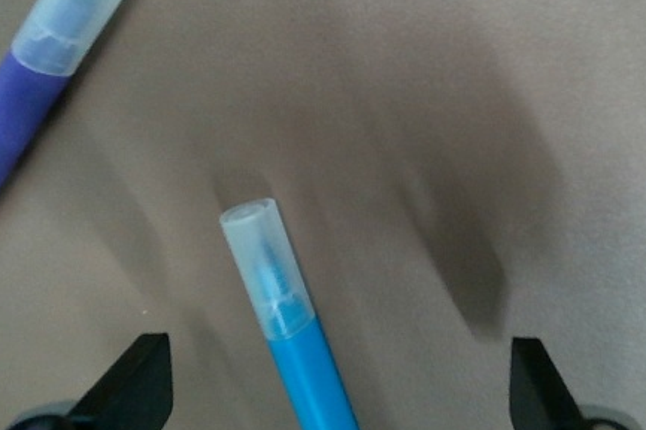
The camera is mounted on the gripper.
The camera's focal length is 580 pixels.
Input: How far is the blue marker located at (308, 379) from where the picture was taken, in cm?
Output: 16.1
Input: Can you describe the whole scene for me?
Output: Two capped markers, one light blue and one bluish purple, lie on a plain greyish-brown surface with soft shadows across it. The dark tips of a gripper show at the lower left and lower right. The purple one is cut off by the frame at the upper left, and the light blue one runs off the bottom.
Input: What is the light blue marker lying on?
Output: It is lying on a plain greyish-brown surface.
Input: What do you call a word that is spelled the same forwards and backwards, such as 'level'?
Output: It is called a palindrome.
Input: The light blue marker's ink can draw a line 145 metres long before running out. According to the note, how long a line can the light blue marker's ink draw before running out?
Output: It can draw a line 145 metres long.
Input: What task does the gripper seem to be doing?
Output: Probably reaching to pick up a marker
